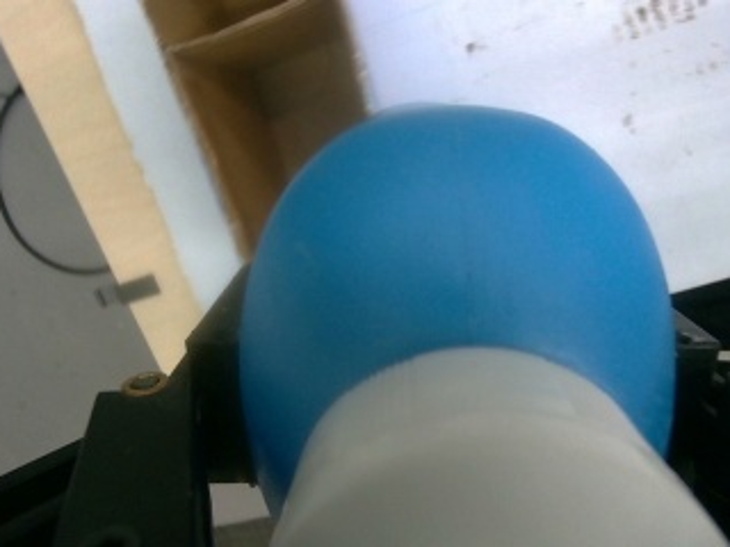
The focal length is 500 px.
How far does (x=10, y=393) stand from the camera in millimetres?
1366

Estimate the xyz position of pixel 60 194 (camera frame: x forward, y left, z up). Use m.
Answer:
(1.195, 0.728, 0.188)

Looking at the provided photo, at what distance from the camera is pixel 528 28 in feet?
1.282

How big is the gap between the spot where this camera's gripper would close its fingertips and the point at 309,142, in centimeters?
33.9

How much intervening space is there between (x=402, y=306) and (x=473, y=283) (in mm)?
11

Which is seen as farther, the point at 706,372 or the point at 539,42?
the point at 539,42

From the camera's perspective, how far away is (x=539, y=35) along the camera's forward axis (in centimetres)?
39.1

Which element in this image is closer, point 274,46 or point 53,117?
point 274,46

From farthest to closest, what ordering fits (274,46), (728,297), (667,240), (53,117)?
(728,297) > (53,117) > (667,240) > (274,46)

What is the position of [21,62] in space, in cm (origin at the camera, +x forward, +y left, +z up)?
(44.5, 30.6, 18.8)

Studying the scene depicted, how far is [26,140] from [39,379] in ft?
2.070

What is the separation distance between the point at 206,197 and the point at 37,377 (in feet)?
3.952

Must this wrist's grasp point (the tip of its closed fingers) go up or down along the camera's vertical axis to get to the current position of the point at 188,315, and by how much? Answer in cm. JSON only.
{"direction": "down", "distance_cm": 3.5}

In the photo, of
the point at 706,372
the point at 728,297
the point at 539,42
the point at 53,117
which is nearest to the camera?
the point at 706,372

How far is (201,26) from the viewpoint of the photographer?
320 mm

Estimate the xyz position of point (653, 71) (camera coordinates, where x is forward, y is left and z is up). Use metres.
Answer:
(0.393, -0.234, 0.164)

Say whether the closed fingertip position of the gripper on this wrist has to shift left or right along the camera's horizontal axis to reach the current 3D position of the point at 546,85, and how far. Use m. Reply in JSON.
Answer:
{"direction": "right", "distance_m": 0.137}

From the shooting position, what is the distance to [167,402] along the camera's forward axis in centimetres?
7.8

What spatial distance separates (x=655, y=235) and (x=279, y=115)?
1.132 feet

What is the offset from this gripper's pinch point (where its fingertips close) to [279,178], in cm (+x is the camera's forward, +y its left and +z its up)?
(29.2, 8.2, 8.5)

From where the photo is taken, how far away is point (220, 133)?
0.998ft

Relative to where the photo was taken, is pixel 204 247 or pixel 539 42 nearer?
pixel 539 42

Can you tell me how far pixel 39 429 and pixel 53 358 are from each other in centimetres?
23.4

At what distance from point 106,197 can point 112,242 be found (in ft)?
0.148

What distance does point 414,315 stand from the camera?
0.235 ft

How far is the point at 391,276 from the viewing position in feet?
0.240

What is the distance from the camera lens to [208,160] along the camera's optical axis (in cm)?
28.2
